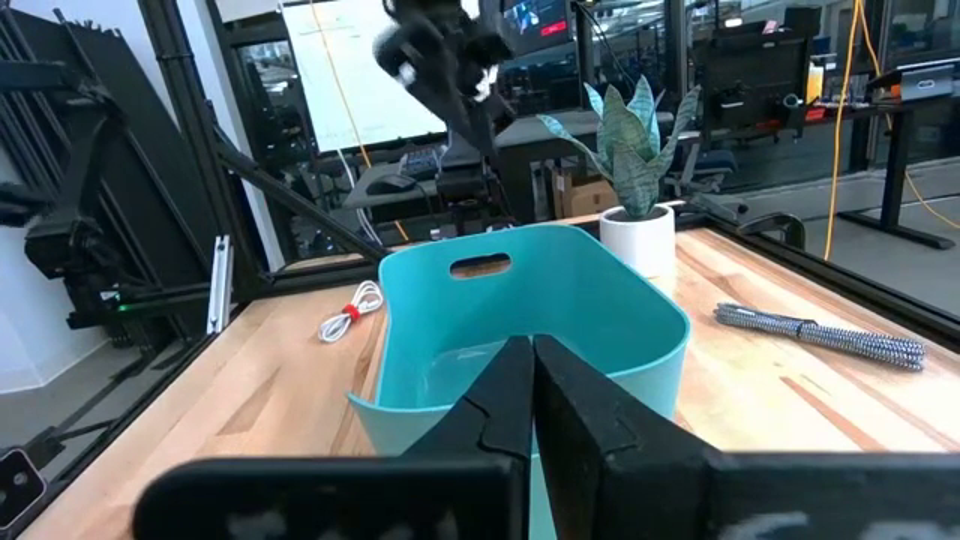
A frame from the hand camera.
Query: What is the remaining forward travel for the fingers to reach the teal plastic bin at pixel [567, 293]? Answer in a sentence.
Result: The forward offset of the teal plastic bin from the gripper's fingertips along the gripper's axis is 313 mm.
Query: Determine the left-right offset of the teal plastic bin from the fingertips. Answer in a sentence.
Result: Laterally, the teal plastic bin lies away from the gripper tips by 61 mm right.
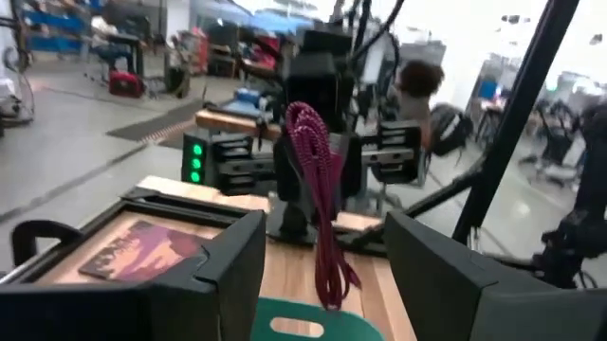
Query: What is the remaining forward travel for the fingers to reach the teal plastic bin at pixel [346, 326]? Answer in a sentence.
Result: The forward offset of the teal plastic bin from the gripper's fingertips along the gripper's axis is 164 mm.
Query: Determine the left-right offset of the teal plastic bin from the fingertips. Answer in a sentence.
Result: Laterally, the teal plastic bin lies away from the gripper tips by 35 mm right.
